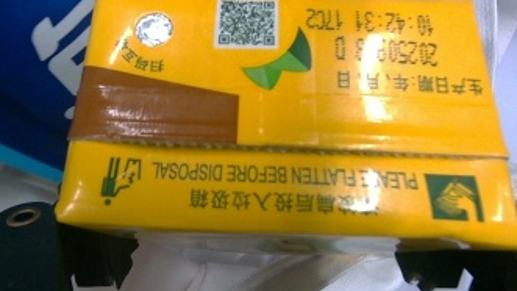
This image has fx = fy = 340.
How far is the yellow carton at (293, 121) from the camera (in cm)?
6.7
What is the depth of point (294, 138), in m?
0.07
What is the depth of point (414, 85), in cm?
6.8
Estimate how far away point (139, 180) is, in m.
0.07
